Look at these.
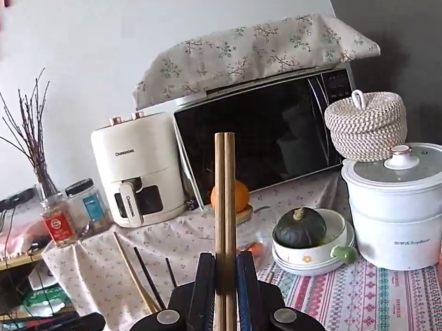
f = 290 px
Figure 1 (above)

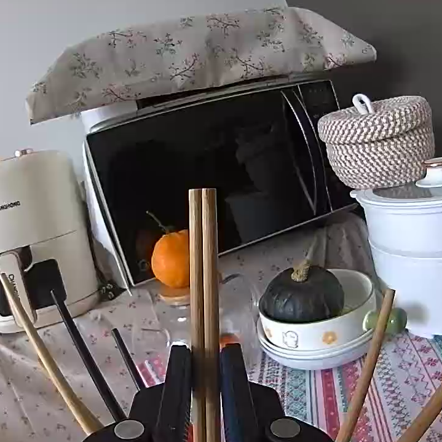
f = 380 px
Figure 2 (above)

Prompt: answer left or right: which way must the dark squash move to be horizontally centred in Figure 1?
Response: Left.

